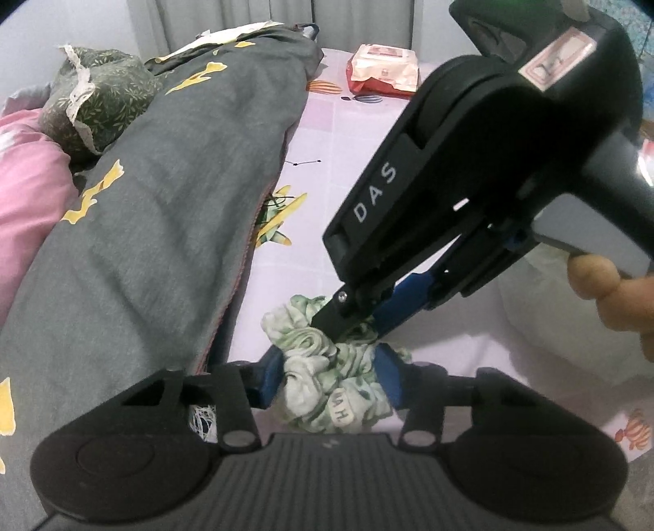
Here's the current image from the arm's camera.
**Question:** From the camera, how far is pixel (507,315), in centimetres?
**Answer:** 19.3 cm

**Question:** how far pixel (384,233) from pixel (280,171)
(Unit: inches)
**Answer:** 8.5 in

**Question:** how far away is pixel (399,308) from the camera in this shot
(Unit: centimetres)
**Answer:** 15.0 cm

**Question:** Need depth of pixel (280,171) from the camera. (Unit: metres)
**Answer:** 0.271 m

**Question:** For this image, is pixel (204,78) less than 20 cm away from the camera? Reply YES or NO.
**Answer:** NO

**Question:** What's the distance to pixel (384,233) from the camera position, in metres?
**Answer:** 0.084 m

